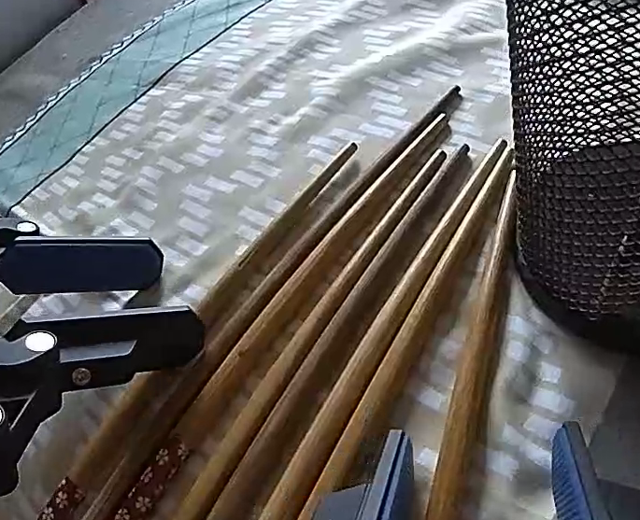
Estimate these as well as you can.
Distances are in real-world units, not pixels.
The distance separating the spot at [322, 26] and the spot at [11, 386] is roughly 23.6 centimetres.
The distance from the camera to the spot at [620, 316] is 12.0 centimetres.
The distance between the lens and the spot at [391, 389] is 13.6 centimetres.
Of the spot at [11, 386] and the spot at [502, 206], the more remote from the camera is the spot at [502, 206].
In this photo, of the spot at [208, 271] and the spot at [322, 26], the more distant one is the spot at [322, 26].
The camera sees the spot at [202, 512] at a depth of 13.0 centimetres.
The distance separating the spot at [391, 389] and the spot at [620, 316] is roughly 5.8 centimetres.
